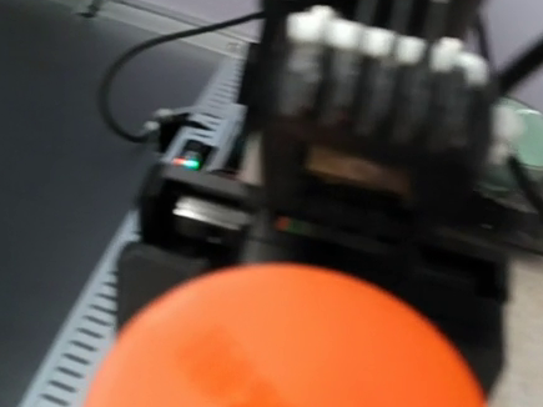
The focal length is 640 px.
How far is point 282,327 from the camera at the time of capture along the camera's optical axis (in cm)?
7.9

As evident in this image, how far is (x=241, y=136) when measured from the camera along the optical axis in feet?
1.923

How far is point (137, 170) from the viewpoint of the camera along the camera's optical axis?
53.8 centimetres

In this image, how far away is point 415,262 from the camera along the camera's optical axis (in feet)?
0.518

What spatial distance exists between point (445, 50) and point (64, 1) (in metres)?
0.711

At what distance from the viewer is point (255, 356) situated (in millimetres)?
76

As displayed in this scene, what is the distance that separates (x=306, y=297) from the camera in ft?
0.267

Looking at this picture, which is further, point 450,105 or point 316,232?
point 316,232

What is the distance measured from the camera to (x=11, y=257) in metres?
0.444

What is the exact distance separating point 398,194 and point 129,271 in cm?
6.5

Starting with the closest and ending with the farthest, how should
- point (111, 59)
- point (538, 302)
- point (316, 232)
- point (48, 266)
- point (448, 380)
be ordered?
point (448, 380) → point (316, 232) → point (48, 266) → point (538, 302) → point (111, 59)

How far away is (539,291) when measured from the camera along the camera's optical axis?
542 mm

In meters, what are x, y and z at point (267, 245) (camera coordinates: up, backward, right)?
(-0.010, -0.152, -0.001)

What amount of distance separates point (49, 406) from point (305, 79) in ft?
1.147

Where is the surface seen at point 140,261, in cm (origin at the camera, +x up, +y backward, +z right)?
(-1.3, -14.3, -3.0)

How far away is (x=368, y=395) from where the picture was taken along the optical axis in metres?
0.075

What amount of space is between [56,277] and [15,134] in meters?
0.164

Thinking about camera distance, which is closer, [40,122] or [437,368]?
[437,368]

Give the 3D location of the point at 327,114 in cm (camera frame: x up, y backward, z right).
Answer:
(1.2, -8.5, 0.8)

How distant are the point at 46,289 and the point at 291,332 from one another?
0.391 meters

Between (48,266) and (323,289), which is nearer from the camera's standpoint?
(323,289)

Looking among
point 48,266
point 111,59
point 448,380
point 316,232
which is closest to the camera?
point 448,380
